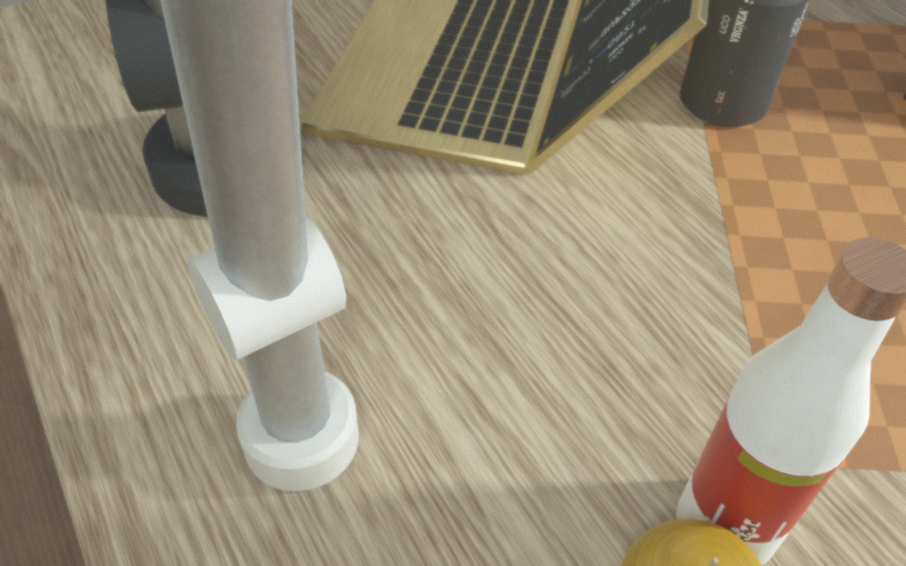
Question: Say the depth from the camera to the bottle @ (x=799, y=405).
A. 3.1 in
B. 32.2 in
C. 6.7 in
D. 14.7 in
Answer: D.

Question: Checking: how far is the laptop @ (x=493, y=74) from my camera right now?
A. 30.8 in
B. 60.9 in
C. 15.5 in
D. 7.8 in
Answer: A.

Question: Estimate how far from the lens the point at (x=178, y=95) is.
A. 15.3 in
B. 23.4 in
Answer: B.

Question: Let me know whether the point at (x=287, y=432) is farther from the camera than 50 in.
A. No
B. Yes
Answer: A.

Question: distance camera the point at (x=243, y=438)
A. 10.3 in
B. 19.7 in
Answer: B.

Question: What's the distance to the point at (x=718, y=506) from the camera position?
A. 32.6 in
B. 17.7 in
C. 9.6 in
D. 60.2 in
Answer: B.

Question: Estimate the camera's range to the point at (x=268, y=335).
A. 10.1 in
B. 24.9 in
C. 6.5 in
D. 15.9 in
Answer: D.

